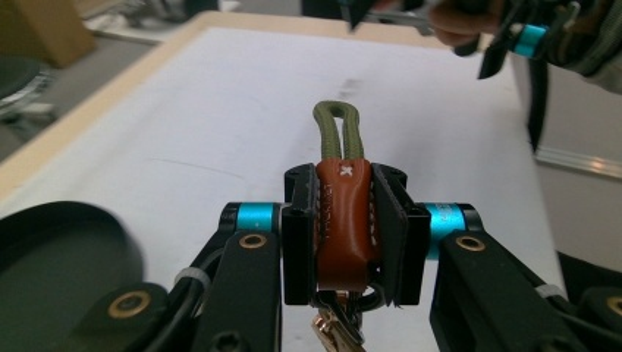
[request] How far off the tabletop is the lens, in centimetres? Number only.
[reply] 23.6
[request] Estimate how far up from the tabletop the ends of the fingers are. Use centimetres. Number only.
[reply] 14.8
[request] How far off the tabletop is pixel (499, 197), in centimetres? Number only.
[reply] 0.0
